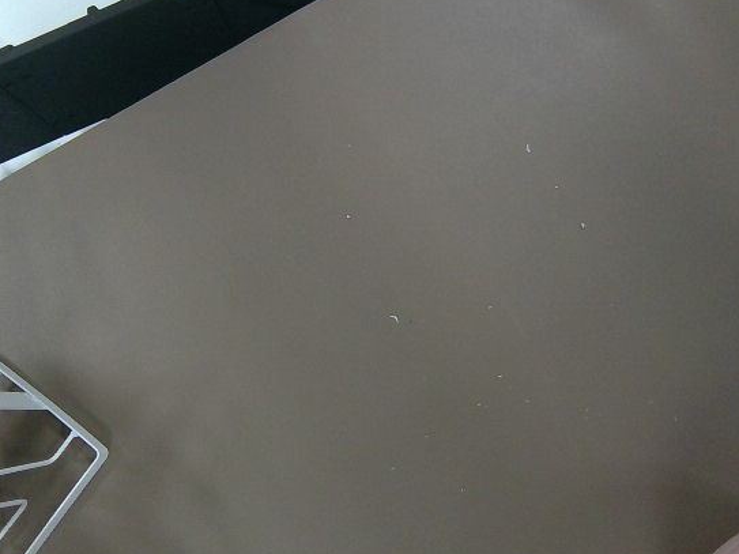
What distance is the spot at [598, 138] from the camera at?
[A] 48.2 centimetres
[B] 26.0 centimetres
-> A
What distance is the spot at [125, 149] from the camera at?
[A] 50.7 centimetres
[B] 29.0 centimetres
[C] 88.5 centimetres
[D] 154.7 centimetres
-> A
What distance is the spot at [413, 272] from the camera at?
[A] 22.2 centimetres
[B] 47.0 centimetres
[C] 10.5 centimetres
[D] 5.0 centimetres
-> B
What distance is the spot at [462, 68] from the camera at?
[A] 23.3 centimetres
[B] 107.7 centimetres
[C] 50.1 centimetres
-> C
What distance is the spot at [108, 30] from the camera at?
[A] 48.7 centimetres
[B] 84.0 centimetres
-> A
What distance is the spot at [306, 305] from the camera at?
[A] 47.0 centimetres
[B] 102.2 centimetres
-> A
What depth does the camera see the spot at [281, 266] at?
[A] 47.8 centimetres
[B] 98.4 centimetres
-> A
